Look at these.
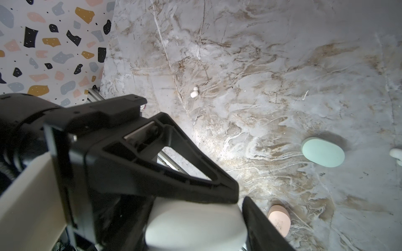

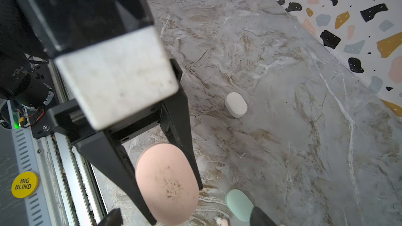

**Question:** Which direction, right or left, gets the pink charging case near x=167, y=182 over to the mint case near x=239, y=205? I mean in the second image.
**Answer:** right

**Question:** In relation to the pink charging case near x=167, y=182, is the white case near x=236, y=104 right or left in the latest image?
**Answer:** right

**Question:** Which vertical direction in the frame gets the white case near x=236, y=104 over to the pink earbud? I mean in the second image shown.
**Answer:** down

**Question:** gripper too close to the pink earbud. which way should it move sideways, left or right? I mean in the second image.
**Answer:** left

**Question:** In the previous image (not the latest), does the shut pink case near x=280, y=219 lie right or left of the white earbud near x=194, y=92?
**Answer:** right

